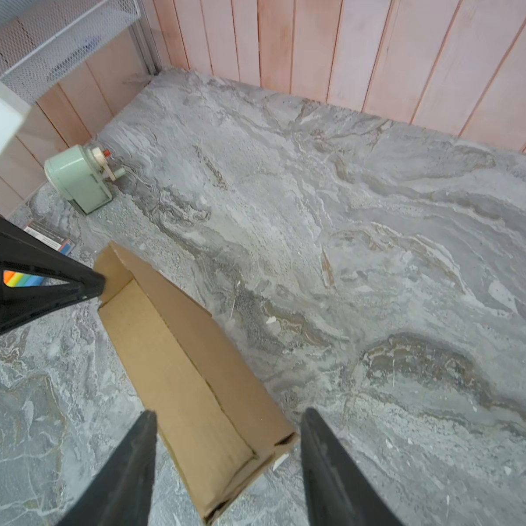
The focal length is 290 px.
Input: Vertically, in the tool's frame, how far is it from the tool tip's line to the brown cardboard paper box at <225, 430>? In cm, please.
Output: down 6.8
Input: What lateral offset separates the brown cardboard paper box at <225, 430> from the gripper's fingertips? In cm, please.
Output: right 0.1
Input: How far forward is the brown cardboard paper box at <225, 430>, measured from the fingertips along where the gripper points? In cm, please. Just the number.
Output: 4.5
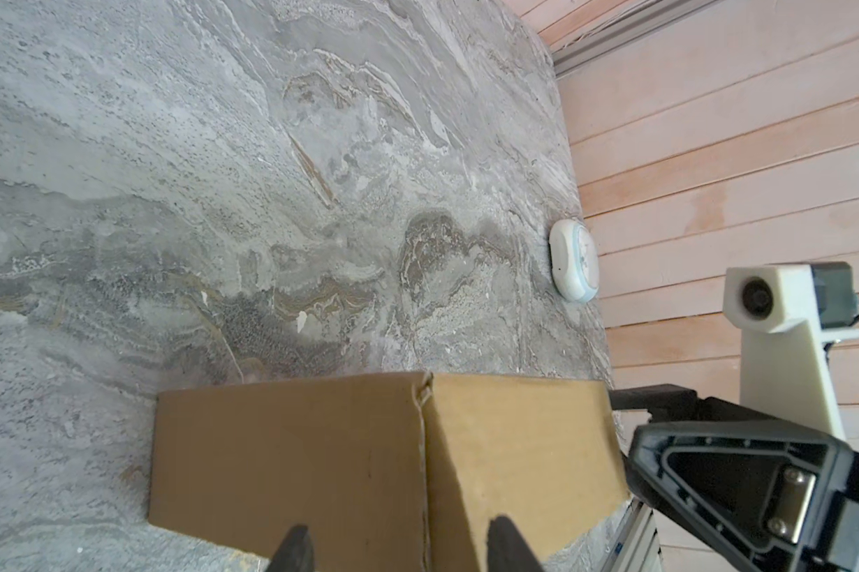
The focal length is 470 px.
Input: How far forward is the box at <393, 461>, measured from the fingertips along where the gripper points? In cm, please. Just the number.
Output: 2.7
